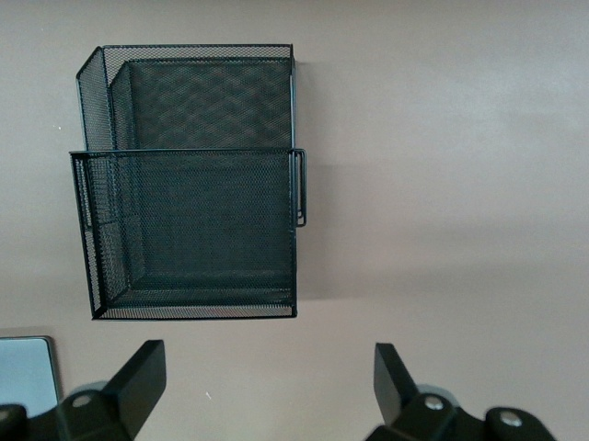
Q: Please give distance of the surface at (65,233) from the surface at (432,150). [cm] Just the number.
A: 58.7
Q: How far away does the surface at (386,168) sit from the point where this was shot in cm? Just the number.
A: 54.5
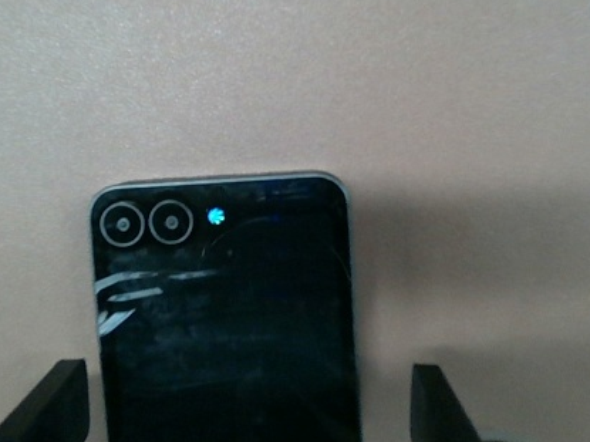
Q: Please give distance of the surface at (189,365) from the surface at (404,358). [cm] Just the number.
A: 6.4
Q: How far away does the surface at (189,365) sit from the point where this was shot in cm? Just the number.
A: 16.2
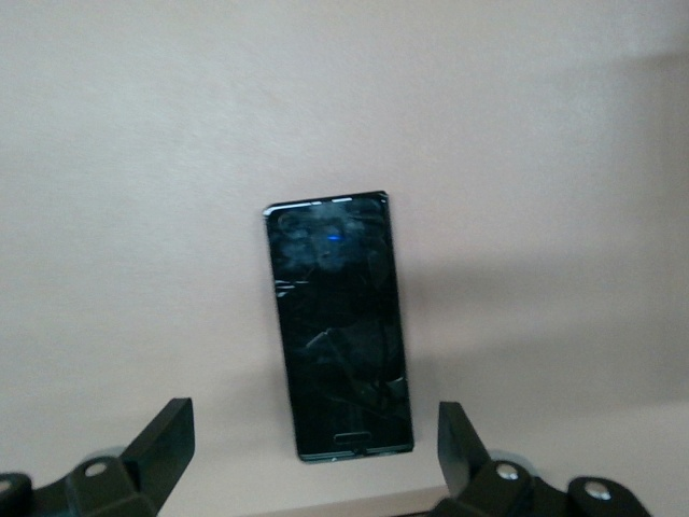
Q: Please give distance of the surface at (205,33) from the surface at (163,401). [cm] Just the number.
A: 22.0
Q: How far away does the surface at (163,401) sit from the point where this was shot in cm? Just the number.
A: 25.7
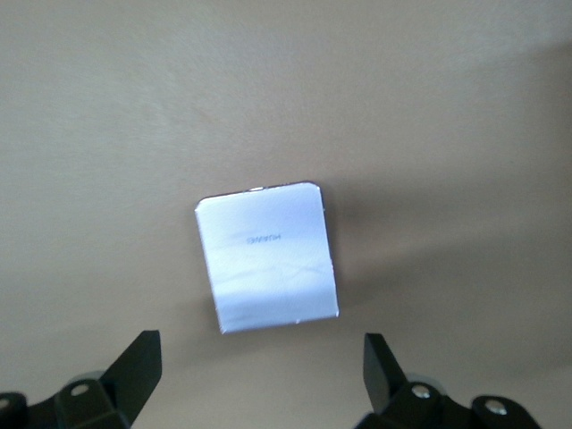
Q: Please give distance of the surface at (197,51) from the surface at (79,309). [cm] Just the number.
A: 18.1
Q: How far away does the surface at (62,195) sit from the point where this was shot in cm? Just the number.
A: 21.3
